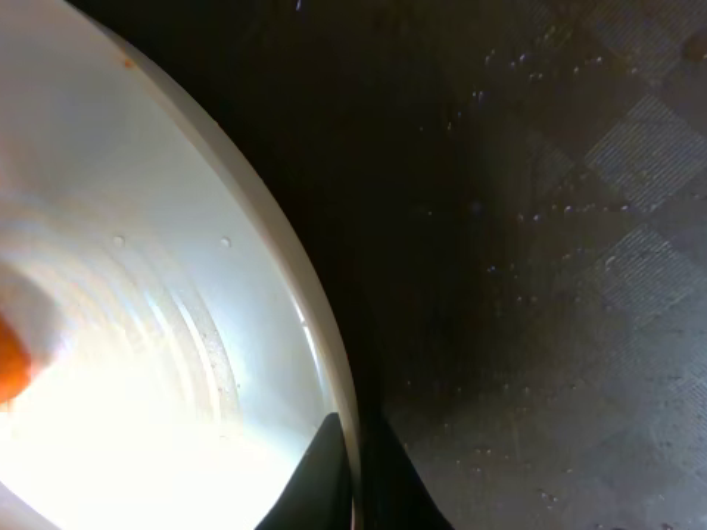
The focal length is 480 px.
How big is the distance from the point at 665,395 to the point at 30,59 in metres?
0.14

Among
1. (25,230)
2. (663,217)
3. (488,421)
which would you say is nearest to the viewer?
(663,217)

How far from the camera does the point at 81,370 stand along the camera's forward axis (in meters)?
0.13

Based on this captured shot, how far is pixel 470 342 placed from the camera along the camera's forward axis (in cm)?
8.8

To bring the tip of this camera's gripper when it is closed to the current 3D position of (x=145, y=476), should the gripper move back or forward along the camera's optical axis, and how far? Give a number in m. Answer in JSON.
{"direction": "forward", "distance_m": 0.037}

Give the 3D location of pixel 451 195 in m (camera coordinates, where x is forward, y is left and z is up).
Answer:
(0.080, -0.016, 0.012)

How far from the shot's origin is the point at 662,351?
7.6 centimetres

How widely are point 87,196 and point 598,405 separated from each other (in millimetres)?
112

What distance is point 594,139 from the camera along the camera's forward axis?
0.230 ft

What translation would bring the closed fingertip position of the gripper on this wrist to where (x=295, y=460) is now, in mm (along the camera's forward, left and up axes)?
(15, 14, -10)

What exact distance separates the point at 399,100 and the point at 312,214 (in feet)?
0.09

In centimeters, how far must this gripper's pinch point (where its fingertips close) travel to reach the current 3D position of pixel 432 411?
1.6

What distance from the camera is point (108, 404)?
128mm

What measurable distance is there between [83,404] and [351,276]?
91mm

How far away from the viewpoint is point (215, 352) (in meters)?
0.11

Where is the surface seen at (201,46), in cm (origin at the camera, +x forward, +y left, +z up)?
(8.6, 2.8, 4.0)

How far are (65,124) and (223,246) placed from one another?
44 millimetres

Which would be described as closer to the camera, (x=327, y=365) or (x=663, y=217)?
(x=663, y=217)

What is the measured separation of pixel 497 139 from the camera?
74 mm

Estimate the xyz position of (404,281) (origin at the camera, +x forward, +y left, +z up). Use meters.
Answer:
(0.088, -0.009, -0.003)

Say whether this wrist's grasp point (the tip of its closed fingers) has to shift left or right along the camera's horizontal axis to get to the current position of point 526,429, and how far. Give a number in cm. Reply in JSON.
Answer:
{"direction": "right", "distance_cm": 3.2}

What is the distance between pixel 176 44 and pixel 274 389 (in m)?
0.07

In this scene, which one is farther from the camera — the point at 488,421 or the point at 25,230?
the point at 25,230

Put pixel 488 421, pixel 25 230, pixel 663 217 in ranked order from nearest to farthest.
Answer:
pixel 663 217 → pixel 488 421 → pixel 25 230

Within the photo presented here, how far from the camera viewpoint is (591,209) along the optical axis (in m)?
0.07

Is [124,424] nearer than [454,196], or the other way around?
[454,196]

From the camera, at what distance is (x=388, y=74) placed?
0.252 ft
